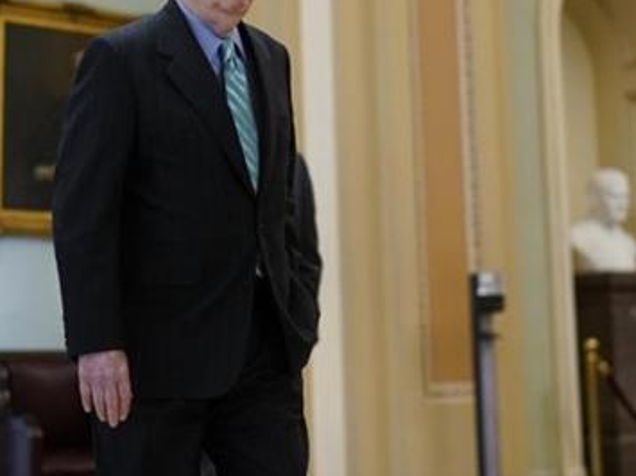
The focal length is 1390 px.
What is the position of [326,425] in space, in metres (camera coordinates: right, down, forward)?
(0.04, 0.94, 7.01)

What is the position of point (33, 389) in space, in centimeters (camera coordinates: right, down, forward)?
(-137, 73, 662)

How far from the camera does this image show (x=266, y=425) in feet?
8.26

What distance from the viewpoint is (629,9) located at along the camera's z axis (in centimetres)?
1000

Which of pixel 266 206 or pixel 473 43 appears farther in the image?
pixel 473 43

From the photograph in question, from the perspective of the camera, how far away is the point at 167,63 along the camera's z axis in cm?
253

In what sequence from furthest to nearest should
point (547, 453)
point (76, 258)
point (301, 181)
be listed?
point (547, 453)
point (301, 181)
point (76, 258)

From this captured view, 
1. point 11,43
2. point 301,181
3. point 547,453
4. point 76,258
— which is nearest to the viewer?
point 76,258

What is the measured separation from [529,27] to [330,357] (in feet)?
9.27

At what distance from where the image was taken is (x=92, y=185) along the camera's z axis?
240 cm

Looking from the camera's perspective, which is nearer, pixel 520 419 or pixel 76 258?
pixel 76 258

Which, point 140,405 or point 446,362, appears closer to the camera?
point 140,405

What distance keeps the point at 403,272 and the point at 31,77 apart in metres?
2.15

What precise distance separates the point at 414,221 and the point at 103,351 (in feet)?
15.9

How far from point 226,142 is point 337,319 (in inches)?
180

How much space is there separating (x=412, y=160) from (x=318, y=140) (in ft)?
1.64

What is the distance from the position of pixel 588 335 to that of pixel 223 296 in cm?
693

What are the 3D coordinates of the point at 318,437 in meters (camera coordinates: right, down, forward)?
(0.00, 1.00, 7.00)

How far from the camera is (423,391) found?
7.10 metres

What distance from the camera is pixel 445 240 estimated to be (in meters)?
7.25

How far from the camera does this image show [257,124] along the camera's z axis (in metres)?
2.62

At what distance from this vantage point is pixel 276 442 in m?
2.52

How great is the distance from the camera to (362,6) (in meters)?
7.19
